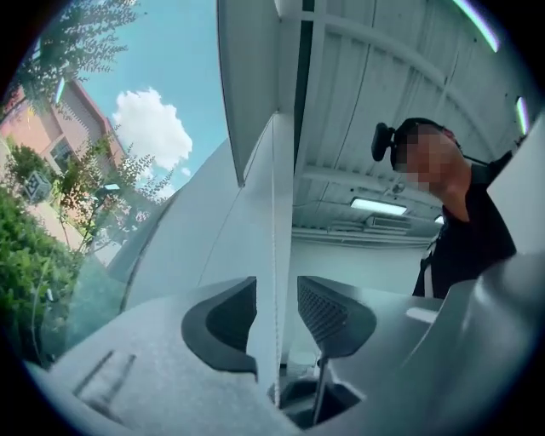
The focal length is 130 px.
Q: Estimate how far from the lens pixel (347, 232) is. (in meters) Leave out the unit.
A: 2.391
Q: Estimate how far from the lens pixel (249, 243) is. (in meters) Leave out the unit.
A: 0.260
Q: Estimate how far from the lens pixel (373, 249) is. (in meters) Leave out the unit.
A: 2.540
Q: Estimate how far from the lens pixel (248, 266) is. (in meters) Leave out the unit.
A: 0.234
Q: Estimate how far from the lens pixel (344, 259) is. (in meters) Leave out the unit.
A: 2.500
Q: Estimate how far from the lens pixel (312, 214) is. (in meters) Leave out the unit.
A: 2.533
